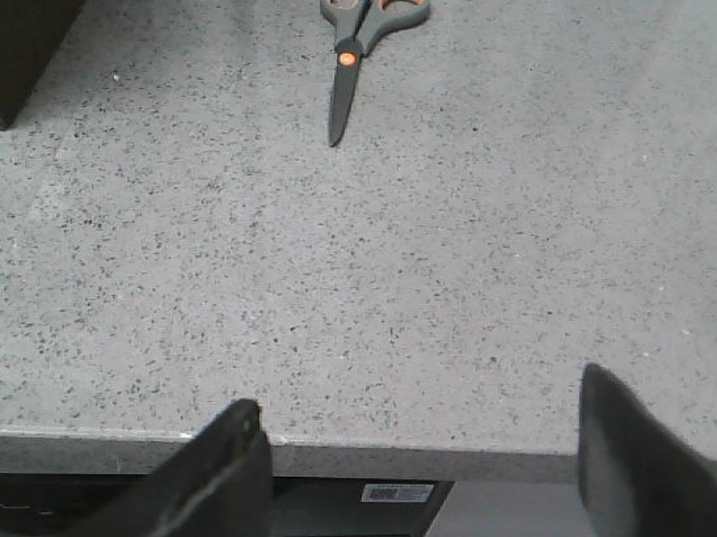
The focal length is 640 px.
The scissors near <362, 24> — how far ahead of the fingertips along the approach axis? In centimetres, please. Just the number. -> 39.6
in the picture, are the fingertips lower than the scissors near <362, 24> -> yes
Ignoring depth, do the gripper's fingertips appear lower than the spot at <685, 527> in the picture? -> no
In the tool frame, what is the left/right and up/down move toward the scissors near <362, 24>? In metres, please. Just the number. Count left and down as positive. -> [+0.044, -0.070]
